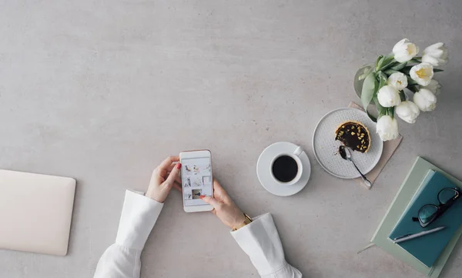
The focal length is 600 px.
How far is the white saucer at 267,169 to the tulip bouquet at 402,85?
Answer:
Approximately 0.40 m
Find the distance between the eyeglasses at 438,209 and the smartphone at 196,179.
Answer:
Approximately 0.60 m
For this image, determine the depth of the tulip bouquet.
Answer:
Approximately 1.32 m
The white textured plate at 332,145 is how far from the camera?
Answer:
Approximately 1.53 m
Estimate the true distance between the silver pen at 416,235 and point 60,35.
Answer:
Approximately 1.04 m
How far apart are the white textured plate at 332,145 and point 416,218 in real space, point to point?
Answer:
Approximately 0.28 m
